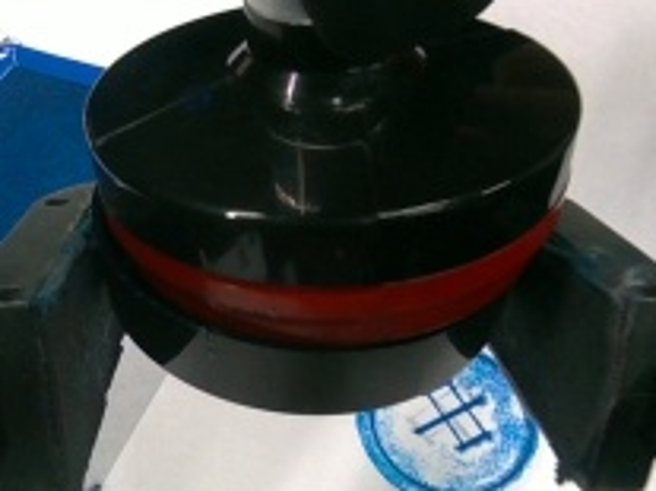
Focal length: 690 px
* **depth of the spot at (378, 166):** 7.7 centimetres
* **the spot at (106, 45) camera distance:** 26.5 centimetres
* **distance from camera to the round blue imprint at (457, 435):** 17.0 centimetres
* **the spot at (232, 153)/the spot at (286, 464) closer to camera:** the spot at (232, 153)
